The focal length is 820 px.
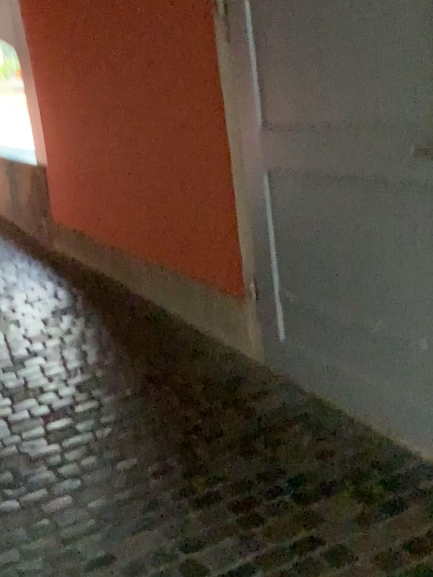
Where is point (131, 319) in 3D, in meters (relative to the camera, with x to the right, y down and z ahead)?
(-0.45, 0.16, 4.36)

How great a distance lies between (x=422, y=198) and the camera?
243 cm

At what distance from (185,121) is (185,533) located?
1.96 m

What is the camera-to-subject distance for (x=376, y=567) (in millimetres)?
2229

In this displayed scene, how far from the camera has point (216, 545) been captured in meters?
2.39

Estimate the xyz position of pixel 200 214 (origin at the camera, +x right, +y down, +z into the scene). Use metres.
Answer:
(-0.07, -0.34, 3.81)

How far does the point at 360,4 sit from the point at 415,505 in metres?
1.50

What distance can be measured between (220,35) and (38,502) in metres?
1.87

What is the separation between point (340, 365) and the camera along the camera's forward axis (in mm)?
3017

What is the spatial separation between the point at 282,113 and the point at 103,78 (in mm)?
1857

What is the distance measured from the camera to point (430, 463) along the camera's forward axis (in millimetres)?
2669

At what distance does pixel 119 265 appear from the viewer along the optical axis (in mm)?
4949

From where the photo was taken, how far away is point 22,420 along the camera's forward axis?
10.9 feet

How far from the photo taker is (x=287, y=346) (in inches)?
130

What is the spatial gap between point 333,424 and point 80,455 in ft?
3.02

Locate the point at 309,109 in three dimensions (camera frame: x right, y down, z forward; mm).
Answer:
(323, -619, 2822)

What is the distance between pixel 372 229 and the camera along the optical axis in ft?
8.79
